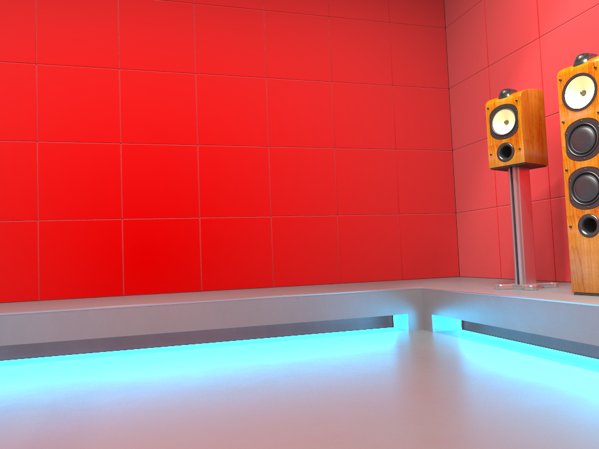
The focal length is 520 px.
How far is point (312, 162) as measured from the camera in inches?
149

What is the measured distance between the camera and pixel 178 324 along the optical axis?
2.67 metres

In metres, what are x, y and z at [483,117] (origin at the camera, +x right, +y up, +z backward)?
(1.33, 0.77, -3.74)

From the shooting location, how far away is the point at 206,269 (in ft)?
11.5

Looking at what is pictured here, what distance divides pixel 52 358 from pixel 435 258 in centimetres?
272

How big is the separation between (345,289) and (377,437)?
1878mm

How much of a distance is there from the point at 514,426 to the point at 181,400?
3.39 feet

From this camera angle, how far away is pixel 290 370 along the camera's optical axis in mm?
2130

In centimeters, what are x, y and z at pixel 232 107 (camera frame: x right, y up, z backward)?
(-47, 82, -365)

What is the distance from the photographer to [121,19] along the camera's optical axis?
3.47 meters

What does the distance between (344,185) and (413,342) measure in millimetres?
1513

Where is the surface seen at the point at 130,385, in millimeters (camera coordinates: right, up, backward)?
(-645, -614, -1977)

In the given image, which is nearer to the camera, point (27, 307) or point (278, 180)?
point (27, 307)

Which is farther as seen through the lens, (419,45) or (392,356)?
(419,45)

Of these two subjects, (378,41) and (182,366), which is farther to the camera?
(378,41)

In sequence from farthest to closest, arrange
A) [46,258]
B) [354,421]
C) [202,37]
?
[202,37]
[46,258]
[354,421]

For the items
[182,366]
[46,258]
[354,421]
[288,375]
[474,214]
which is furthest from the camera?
[474,214]

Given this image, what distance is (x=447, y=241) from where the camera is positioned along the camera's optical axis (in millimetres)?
4062

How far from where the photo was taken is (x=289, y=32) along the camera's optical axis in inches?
150

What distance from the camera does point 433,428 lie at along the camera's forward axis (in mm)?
1374

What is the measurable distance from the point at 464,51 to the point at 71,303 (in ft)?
10.7

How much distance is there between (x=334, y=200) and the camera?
3.82 meters

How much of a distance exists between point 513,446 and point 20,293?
9.74 feet
